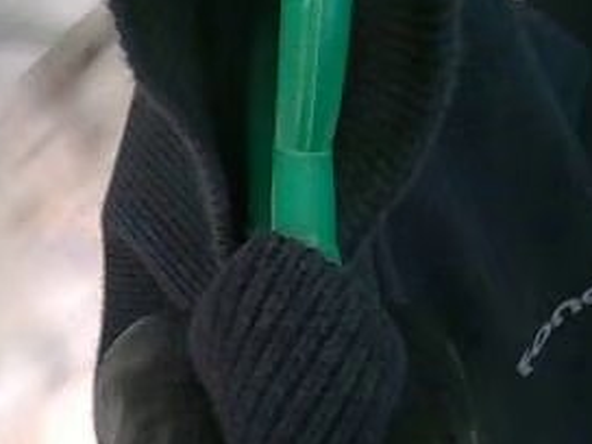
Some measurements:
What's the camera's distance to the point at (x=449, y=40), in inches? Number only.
3.4

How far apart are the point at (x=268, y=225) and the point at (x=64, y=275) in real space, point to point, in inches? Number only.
29.6

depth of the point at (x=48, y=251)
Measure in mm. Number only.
821

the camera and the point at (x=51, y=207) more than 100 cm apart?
no

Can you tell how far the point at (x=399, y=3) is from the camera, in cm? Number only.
8.8

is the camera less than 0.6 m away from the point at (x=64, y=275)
no

